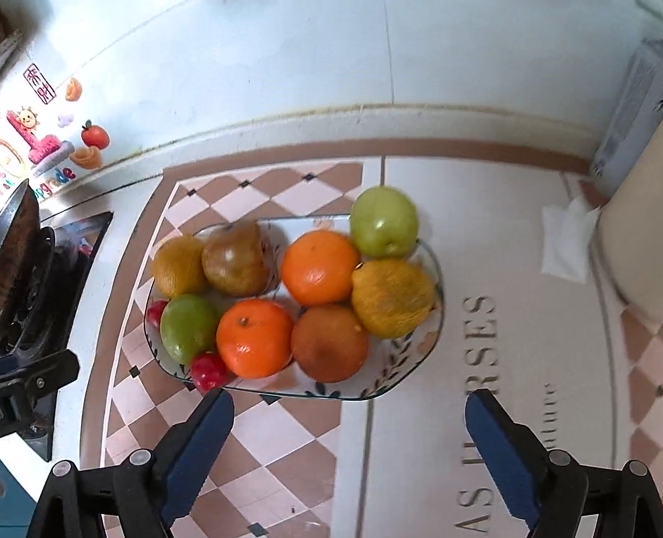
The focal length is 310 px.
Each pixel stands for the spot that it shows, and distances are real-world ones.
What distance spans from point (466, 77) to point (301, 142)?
0.705ft

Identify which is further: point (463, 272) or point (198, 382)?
point (463, 272)

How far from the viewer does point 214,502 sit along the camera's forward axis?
20.0cm

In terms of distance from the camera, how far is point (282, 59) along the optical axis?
285 mm

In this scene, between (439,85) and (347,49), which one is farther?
(439,85)

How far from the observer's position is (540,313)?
0.228 metres

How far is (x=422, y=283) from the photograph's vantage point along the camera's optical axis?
0.202 meters

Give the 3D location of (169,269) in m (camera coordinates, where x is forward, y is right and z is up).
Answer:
(0.245, -0.139, 0.003)

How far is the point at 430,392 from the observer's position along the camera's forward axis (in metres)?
0.218

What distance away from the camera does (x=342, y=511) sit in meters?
0.184

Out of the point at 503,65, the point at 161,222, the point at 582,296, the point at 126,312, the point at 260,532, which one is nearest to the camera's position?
the point at 260,532

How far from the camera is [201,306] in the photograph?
0.782 feet

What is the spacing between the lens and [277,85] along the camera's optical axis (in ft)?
1.037

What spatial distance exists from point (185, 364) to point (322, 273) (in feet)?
0.435

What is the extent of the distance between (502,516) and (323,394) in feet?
0.569

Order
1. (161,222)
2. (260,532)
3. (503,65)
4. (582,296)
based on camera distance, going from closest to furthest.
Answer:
1. (260,532)
2. (582,296)
3. (503,65)
4. (161,222)

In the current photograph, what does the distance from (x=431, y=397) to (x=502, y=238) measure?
16.5 centimetres

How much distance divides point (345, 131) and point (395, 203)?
187 mm

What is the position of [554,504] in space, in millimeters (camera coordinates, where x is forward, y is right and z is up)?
(43, 52, -53)

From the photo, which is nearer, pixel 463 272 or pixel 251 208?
pixel 463 272

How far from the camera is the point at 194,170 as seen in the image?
0.408m

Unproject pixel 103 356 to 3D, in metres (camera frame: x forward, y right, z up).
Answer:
(0.294, -0.277, -0.094)

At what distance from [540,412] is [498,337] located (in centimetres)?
7.3
